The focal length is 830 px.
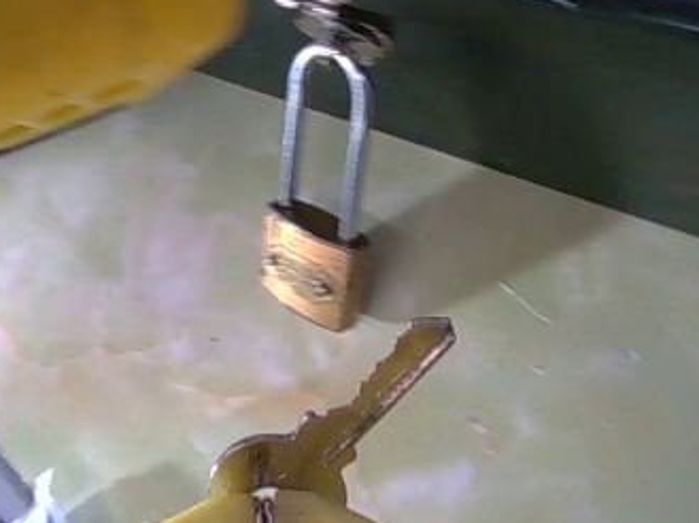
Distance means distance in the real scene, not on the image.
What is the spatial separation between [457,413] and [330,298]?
4.2 centimetres

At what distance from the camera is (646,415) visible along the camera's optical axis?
7.63 inches

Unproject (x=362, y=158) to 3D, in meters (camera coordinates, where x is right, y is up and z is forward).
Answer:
(0.003, 0.025, 0.198)

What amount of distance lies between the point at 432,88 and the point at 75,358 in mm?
138

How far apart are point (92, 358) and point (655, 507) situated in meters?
0.158

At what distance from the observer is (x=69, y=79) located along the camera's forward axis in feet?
0.468

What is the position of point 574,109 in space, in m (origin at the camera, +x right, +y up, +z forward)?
(0.045, 0.031, 0.171)

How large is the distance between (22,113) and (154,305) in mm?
114

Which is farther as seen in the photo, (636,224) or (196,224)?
(196,224)

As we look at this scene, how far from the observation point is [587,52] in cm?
14.8

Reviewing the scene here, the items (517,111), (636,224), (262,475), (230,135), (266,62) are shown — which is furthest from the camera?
(230,135)

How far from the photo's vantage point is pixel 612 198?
20.7 centimetres

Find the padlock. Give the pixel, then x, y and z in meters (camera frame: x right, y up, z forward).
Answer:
(319, 266), at (-0.008, -0.001, 0.211)

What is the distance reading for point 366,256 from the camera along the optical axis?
8.31 inches

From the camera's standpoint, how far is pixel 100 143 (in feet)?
0.929

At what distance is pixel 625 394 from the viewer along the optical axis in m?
0.197

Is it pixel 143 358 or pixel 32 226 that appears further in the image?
pixel 32 226

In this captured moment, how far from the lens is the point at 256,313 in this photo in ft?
0.775

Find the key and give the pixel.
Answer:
[368, 387]
